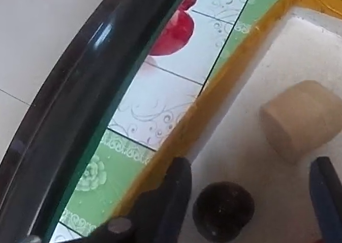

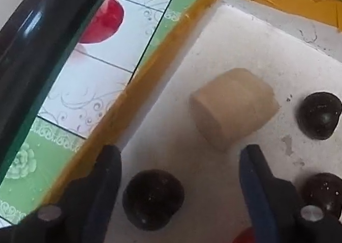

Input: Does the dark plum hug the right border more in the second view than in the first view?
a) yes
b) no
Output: b
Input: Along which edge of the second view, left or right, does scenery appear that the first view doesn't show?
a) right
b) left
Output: a
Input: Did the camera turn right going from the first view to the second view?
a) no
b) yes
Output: b
